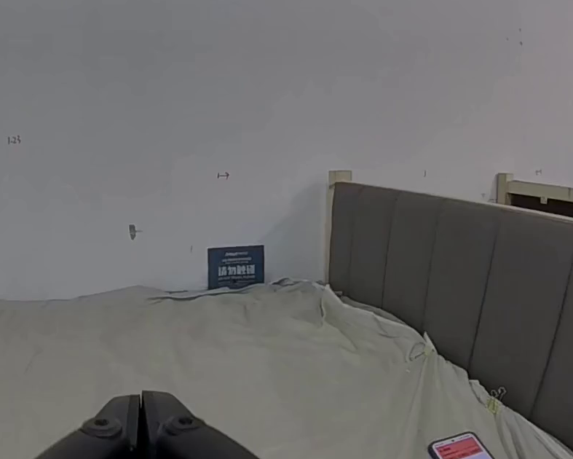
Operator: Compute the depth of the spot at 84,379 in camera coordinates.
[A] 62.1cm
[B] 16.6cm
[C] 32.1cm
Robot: A
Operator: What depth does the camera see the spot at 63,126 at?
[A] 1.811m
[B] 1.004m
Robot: B
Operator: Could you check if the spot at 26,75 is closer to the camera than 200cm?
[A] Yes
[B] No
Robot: A
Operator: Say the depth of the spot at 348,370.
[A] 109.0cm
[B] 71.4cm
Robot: B
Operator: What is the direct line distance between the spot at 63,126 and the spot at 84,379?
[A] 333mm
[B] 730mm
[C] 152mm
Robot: B
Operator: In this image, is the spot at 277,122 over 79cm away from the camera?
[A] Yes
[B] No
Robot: A
